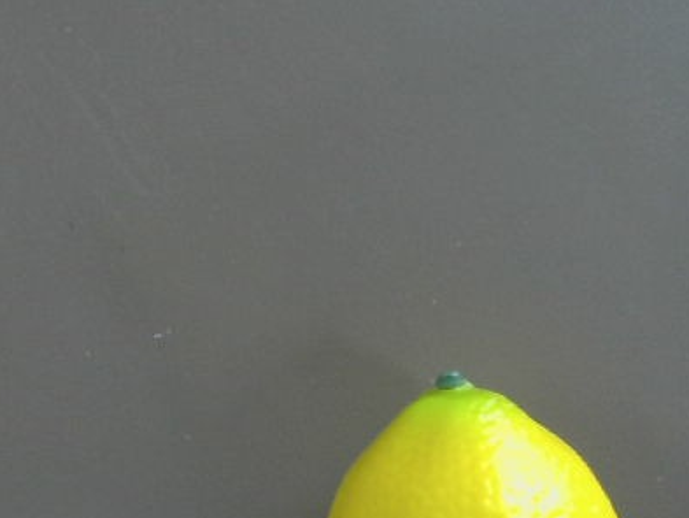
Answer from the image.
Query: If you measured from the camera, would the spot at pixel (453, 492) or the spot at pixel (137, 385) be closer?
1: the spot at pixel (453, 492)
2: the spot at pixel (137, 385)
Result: 1: the spot at pixel (453, 492)
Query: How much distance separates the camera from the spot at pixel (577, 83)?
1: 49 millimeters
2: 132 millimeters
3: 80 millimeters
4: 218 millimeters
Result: 4: 218 millimeters
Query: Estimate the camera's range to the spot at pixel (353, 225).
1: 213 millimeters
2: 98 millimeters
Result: 1: 213 millimeters
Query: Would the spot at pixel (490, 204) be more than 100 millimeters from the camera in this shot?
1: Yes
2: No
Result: 1: Yes
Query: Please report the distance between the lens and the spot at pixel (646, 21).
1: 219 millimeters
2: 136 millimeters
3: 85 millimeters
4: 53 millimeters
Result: 1: 219 millimeters
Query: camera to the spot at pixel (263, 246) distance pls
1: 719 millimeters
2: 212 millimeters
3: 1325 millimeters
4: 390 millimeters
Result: 2: 212 millimeters
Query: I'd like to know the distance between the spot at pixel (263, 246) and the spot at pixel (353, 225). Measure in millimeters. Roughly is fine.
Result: 24 millimeters
